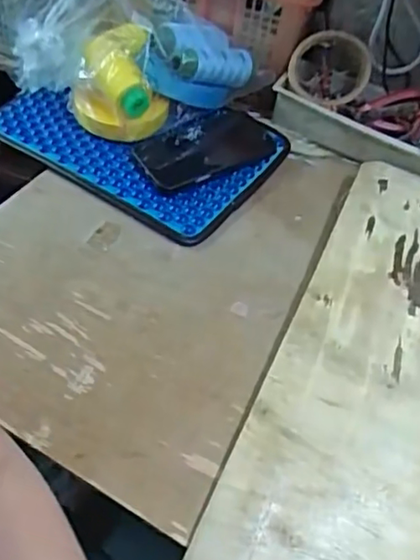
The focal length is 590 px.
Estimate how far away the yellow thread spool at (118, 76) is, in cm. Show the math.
Edges: (123, 23), (123, 142)
True span ≈ 14.1 cm
Span in the image = 142 − 23 = 119 px
Depth = focal length × true span ÷ span in the image = 590 × 14.1 ÷ 119 = 69.9 cm
